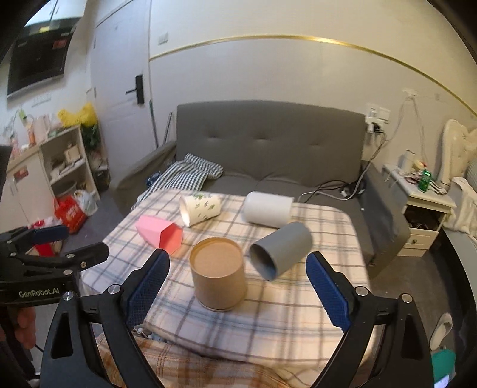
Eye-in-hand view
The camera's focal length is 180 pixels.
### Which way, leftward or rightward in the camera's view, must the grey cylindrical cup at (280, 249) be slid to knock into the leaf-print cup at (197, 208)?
Leftward.

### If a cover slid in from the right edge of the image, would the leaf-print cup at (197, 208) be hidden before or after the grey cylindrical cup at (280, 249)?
After.

